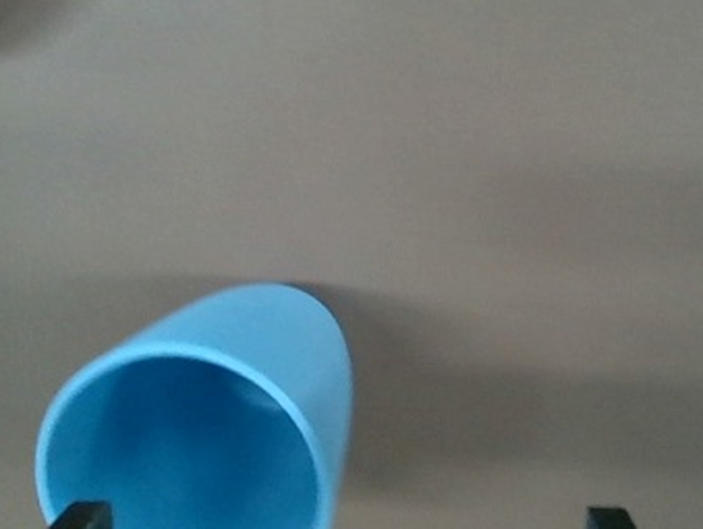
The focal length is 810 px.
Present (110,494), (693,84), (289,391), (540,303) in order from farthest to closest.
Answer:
(540,303), (693,84), (110,494), (289,391)

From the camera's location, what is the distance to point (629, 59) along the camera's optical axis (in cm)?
27.2

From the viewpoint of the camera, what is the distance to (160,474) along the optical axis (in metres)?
0.268

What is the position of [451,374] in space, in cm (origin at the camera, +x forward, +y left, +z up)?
(30.9, -3.9, -4.2)

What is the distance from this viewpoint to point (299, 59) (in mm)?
289

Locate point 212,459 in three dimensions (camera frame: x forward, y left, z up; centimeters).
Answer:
(28.8, 4.8, -6.8)

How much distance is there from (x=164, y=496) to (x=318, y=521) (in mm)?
70

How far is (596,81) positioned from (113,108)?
0.580ft

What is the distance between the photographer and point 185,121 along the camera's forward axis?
0.300 m

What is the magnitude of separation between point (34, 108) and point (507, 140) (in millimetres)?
177

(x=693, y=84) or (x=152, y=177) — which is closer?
(x=693, y=84)

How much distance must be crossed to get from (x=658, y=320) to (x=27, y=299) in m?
0.244

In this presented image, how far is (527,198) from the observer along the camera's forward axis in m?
0.289

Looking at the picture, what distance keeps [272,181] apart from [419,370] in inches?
3.58

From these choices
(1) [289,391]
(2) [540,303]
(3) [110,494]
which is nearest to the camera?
(1) [289,391]

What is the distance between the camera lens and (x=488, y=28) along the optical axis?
276mm

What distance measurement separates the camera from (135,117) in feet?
0.992

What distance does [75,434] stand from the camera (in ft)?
0.755

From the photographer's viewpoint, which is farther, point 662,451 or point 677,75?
point 662,451

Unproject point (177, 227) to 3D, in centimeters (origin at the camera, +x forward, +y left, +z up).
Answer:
(31.0, 6.6, 1.4)

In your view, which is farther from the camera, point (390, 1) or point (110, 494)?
point (390, 1)

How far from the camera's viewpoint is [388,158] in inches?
11.51

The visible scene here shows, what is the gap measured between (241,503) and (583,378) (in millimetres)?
133
